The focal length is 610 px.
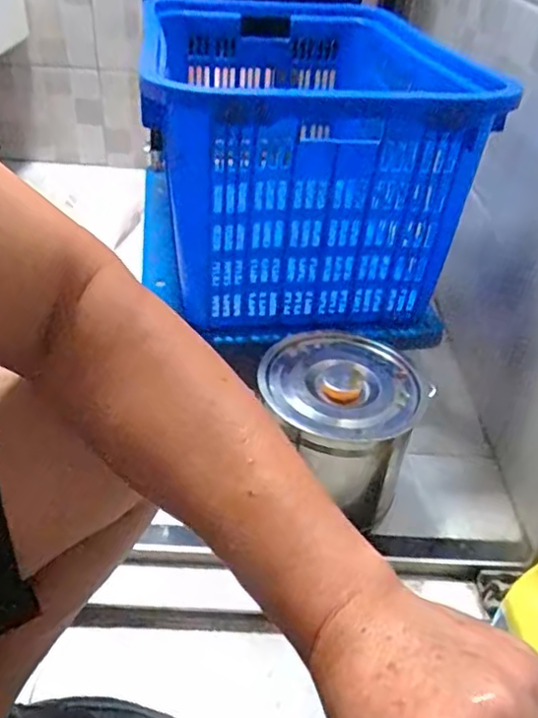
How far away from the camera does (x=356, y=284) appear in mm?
889

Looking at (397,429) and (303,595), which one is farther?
(397,429)

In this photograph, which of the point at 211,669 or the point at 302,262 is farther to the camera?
the point at 302,262

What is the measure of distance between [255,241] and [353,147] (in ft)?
0.570

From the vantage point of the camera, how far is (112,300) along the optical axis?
32.8 centimetres

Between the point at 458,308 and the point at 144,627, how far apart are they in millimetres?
788

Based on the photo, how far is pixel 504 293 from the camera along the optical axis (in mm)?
1103

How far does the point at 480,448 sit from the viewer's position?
946 millimetres

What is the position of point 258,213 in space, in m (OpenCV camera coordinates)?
(-0.013, -0.186, 0.777)

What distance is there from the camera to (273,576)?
292 mm

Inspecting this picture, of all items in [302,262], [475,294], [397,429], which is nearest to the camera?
[397,429]

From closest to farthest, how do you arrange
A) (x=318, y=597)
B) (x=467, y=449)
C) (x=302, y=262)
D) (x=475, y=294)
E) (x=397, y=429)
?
(x=318, y=597), (x=397, y=429), (x=302, y=262), (x=467, y=449), (x=475, y=294)

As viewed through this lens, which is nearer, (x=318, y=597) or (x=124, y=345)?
(x=318, y=597)

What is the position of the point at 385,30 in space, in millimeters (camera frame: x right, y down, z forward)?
(198, -557, 1025)

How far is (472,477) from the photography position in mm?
914

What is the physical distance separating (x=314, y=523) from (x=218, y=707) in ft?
1.634

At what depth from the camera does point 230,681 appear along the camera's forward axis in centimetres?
70.2

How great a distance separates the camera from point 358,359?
80.4 centimetres

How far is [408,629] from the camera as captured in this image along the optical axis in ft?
0.892

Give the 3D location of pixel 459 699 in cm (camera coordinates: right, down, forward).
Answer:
(7.0, 12.4, 22.9)

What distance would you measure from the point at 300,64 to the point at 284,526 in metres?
1.127

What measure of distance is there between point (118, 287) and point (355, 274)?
1.921 ft

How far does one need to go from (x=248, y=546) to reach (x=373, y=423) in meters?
0.435
